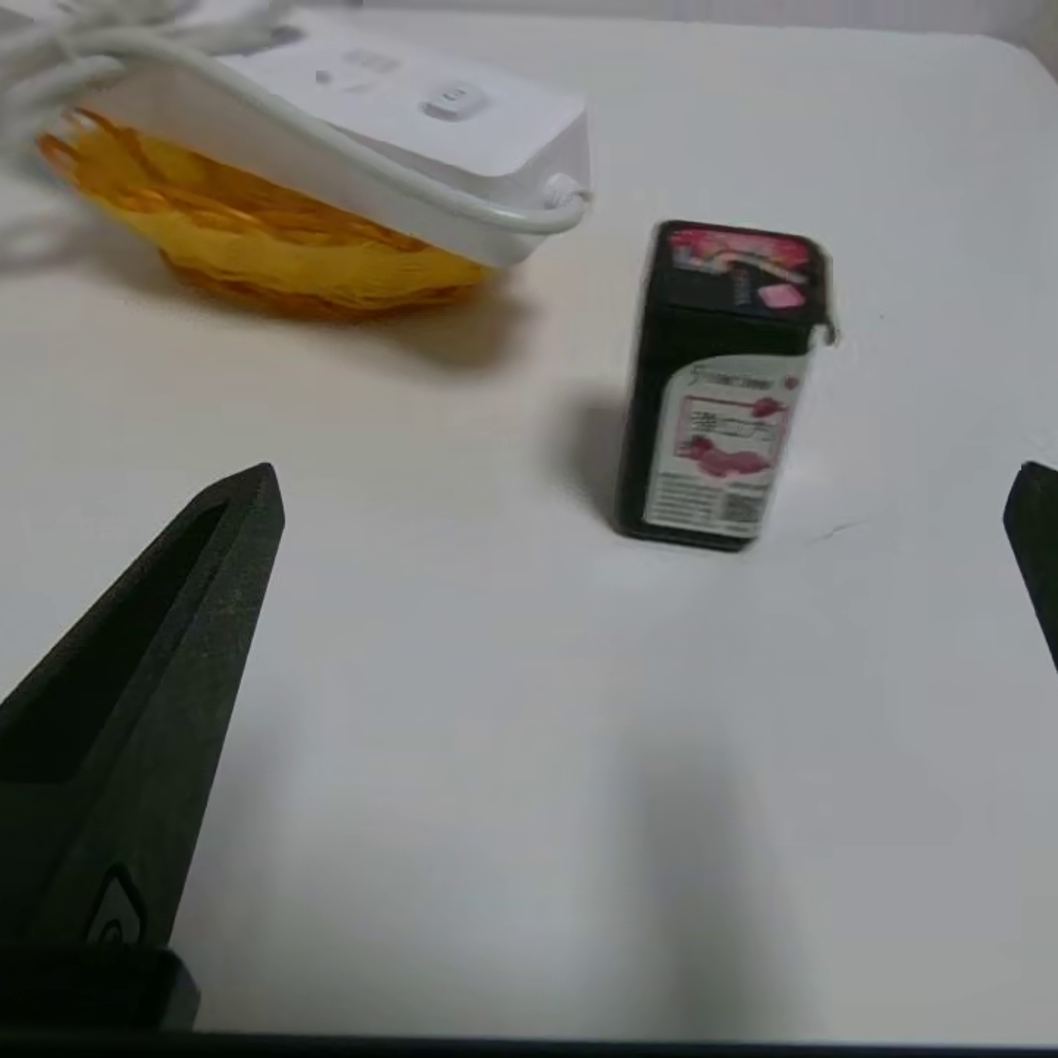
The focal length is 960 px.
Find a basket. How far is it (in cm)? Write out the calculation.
Position in the image: (266, 247)
Endpoints: (49, 162), (420, 308)
Size in the image = √((420 - 49)² + (308 - 162)²) = 399 px
True size ≈ 13.5 cm
Depth = focal length × true size / size in the image = 960 × 13.5 / 399 = 32.5 cm
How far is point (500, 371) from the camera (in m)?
0.34
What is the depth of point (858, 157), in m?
0.46
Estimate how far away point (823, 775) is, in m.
0.24
